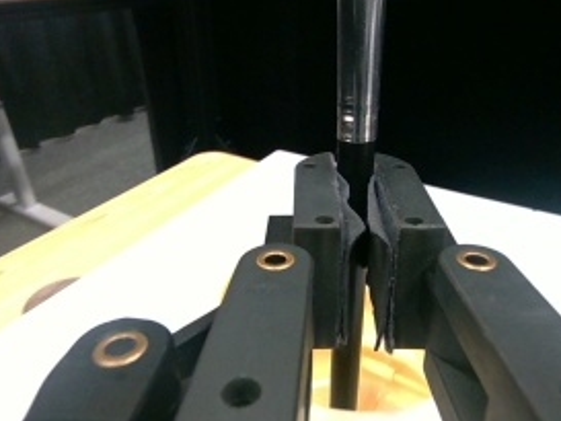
the spot at pixel <77, 200> or the spot at pixel <44, 157> nearer to camera
A) the spot at pixel <77, 200>
B) the spot at pixel <44, 157>
-> A) the spot at pixel <77, 200>
How much extra depth does the spot at pixel <66, 79> have over the spot at pixel <401, 124>?
A) 0.6 ft
B) 1.1 ft
C) 4.1 ft
D) 2.2 ft
-> C) 4.1 ft
What's the distance to the spot at pixel <202, 85> from the camera position?
A) 7.2 ft
B) 4.1 ft
C) 2.3 ft
-> B) 4.1 ft
From the spot at pixel <401, 124>, how far is the spot at pixel <66, 79>?
A) 3.2 ft
B) 6.0 ft
C) 1.7 ft
-> B) 6.0 ft
Can you tell me which is farther away, the spot at pixel <111, 54> or the spot at pixel <190, 272>?
A) the spot at pixel <190, 272>
B) the spot at pixel <111, 54>
-> B) the spot at pixel <111, 54>
